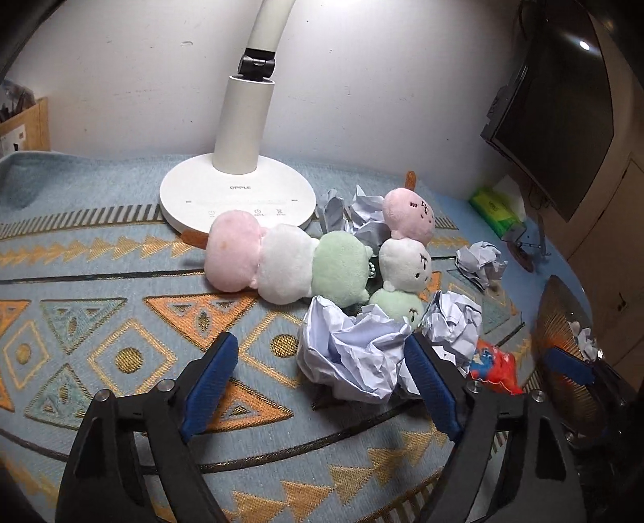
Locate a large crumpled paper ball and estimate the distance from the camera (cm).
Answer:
(350, 354), 9.9 cm

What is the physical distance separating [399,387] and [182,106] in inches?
13.43

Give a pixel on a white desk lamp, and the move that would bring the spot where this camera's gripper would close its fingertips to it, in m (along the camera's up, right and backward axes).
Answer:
(238, 193), offset (0.103, -0.074, -0.080)

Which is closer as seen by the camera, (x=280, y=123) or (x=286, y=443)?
(x=286, y=443)

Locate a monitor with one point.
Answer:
(556, 113)

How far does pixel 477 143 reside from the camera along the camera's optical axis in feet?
1.251

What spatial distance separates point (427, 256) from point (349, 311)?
0.070 metres

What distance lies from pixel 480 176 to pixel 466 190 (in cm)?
5.2

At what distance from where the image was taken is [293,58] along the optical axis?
0.684 ft

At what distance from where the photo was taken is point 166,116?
0.679 feet

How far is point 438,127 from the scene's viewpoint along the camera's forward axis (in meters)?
0.337

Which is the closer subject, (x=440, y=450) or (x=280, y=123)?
(x=440, y=450)

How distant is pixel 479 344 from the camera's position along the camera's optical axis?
17.4 cm

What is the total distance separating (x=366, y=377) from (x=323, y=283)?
2.98 inches

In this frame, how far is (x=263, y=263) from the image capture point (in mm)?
153

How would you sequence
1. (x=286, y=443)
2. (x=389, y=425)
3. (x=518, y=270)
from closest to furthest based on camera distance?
(x=286, y=443), (x=389, y=425), (x=518, y=270)

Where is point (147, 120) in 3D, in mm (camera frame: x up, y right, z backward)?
(174, -202, -199)

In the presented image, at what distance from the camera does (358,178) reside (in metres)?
0.348

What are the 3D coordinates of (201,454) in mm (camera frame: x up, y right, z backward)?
(-94, -60, -88)

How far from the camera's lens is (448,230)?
13.60 inches
